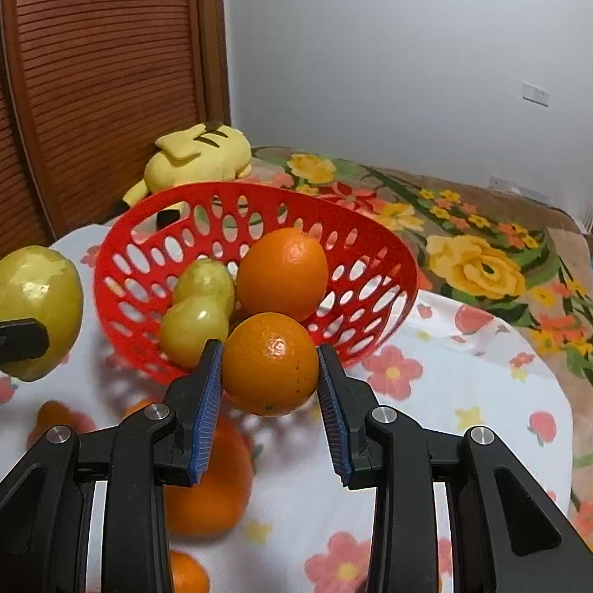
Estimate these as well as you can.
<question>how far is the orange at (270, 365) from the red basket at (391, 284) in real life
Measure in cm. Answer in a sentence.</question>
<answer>The orange lies at a distance from the red basket of about 17.0 cm.</answer>
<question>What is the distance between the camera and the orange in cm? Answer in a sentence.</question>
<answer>As far as I can tell, the orange is 10.2 cm from the camera.</answer>
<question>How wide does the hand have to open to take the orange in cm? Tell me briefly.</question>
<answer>In reality, the orange is 3.2 cm wide.</answer>
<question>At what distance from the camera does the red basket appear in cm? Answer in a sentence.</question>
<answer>From where the picture was taken, the red basket is about 24.2 cm away.</answer>
